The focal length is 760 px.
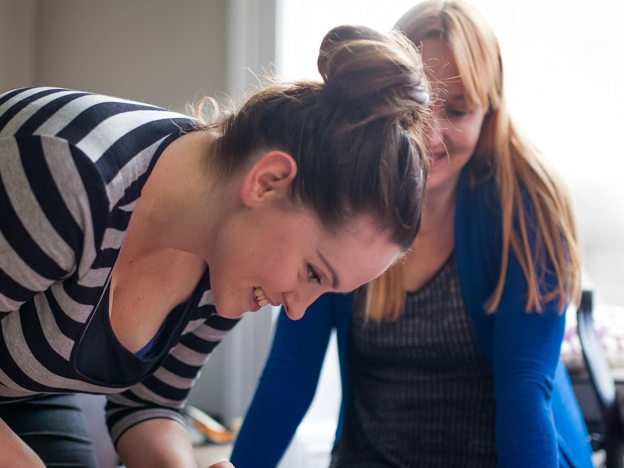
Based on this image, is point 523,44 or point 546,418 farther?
point 523,44

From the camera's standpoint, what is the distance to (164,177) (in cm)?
81

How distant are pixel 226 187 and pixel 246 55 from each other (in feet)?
5.48

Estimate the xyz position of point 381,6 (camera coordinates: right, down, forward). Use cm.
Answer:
(22, -72, 238)

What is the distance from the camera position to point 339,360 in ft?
4.02

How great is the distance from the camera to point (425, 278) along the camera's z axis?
1220mm

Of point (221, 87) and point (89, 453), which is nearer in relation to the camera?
point (89, 453)

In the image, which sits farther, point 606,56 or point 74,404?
point 606,56

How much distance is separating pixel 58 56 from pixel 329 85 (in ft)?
6.90

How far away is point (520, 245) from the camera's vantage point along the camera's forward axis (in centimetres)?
113

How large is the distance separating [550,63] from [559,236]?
5.26 feet

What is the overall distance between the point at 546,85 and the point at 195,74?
1176 mm

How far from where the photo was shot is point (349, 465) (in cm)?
116

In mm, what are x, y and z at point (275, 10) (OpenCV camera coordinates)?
(-116, -705, 2383)

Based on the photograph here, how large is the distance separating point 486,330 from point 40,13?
7.12 feet

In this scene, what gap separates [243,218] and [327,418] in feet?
5.53

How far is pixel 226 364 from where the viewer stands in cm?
238

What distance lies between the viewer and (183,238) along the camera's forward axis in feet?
2.77

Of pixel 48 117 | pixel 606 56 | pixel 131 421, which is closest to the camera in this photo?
pixel 48 117

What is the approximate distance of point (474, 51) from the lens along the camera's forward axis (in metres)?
1.14

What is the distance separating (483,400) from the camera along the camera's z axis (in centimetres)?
112

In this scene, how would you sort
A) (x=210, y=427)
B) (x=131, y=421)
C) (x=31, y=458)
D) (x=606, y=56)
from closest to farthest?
(x=31, y=458), (x=131, y=421), (x=210, y=427), (x=606, y=56)

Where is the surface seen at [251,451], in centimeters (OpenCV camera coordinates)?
(-9, 33, 113)
